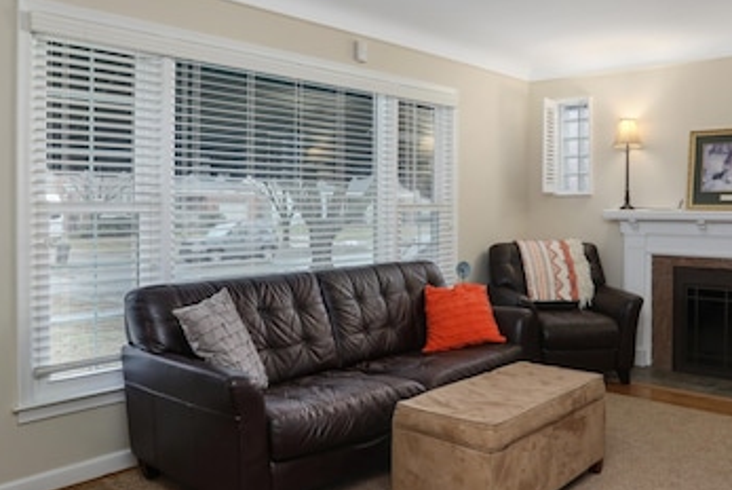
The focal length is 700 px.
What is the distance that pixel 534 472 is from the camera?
2849 millimetres

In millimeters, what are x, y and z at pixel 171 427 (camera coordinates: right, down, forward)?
(-826, 776, 3076)

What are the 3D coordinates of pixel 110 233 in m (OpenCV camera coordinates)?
(-1.22, -0.06, 3.42)

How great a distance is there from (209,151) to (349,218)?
1148mm

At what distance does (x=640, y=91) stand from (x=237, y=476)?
432 cm

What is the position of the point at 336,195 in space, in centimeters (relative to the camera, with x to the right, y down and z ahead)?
(-19, -33, 453)

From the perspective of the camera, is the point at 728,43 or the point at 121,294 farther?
the point at 728,43

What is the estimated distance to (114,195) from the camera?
343 centimetres

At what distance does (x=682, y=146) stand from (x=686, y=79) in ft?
1.69

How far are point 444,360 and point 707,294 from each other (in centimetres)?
252

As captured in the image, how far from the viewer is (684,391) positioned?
476 cm

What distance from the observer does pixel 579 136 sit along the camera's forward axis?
5.76m

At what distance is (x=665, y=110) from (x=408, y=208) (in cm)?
218

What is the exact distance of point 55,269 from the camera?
128 inches

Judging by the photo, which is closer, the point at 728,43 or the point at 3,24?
the point at 3,24

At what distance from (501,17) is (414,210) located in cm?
148

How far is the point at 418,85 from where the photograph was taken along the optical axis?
16.3ft

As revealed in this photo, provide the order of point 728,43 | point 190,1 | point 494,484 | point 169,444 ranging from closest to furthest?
point 494,484, point 169,444, point 190,1, point 728,43

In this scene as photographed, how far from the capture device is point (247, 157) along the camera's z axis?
400 cm

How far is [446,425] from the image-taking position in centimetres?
276

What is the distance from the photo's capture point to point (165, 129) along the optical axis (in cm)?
358

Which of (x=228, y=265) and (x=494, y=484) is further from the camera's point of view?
(x=228, y=265)

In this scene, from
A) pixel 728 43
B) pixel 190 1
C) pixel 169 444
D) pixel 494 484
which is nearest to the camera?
pixel 494 484
